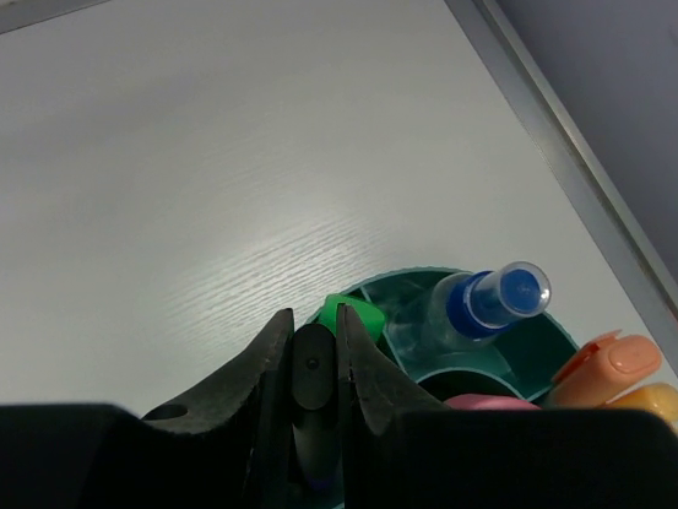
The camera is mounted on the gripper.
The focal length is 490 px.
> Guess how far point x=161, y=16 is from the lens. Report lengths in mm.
about 337mm
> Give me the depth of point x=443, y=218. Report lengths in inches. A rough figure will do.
about 13in
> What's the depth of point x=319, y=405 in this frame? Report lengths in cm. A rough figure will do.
about 10cm
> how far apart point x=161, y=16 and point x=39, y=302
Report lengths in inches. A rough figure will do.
about 8in
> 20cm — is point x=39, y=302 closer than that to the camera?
no
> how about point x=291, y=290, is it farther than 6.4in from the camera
yes
